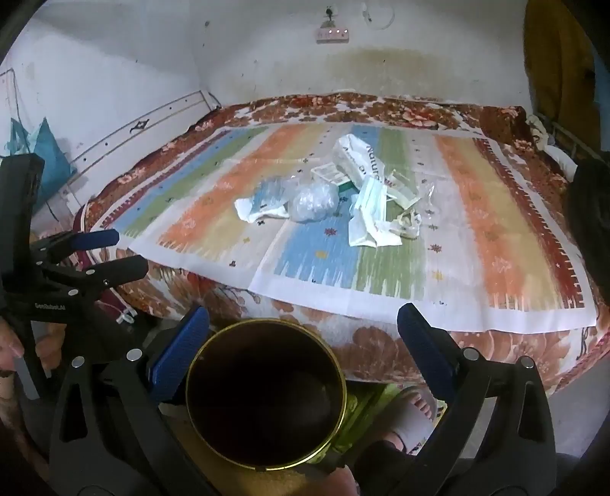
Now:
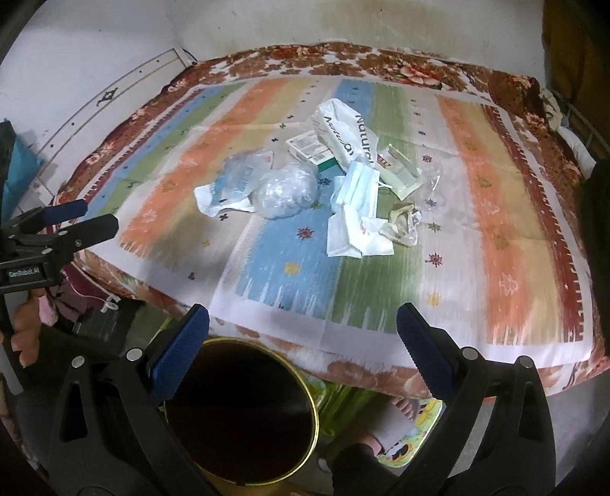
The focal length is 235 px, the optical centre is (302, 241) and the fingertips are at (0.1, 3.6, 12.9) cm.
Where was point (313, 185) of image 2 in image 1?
[336, 199]
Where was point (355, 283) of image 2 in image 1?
[373, 264]
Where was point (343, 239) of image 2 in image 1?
[361, 232]
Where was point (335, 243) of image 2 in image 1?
[355, 236]
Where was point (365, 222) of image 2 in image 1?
[377, 223]
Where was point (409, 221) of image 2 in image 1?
[412, 221]
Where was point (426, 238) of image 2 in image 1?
[427, 235]
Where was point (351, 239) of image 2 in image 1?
[368, 231]
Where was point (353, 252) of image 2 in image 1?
[370, 243]
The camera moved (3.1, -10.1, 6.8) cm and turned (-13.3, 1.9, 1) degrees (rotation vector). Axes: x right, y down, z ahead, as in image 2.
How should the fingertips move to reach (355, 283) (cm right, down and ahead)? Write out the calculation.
In image 1: (373, 264)
Lens distortion: small
With the camera's turn undone = (373, 264) rotated by (13.3, -1.9, -1) degrees = (365, 208)
Shift in y = 208 - 283 = -75 px
Pixels from centre = 208 - 241 = -33 px
Depth = (focal length * move down - pixels from centre * move ahead) / shift = (235 * (-10.1) - (-33) * 6.8) / (-75) = (-2373.5 - (-224.4)) / (-75) = -2149.1 / (-75) = 28.7 cm
Right of the camera: about 6.7 cm
Down from the camera: about 5.3 cm
Offset = (right, down, depth) - fingertips = (6.7, 5.3, 28.7) - (0.1, 3.6, 12.9) = (6.6, 1.7, 15.8) cm
Between the fingers? no
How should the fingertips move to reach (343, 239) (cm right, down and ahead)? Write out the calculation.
In image 1: (361, 232)
Lens distortion: small
With the camera's turn undone = (361, 232) rotated by (13.3, -1.9, -1) degrees = (354, 175)
Shift in y = 175 - 239 = -64 px
Pixels from centre = 175 - 241 = -66 px
Depth = (focal length * move down - pixels from centre * move ahead) / shift = (235 * (-10.1) - (-66) * 6.8) / (-64) = (-2373.5 - (-448.8)) / (-64) = -1924.7 / (-64) = 30.1 cm
Right of the camera = (x - centre x) * depth / focal length = (343 - 302) * 30.1 / 235 = 5.3 cm
Down from the camera = (y - centre y) * depth / focal length = (239 - 241) * 30.1 / 235 = -0.3 cm
Offset = (right, down, depth) - fingertips = (5.3, -0.3, 30.1) - (0.1, 3.6, 12.9) = (5.2, -3.9, 17.2) cm
Between the fingers? no
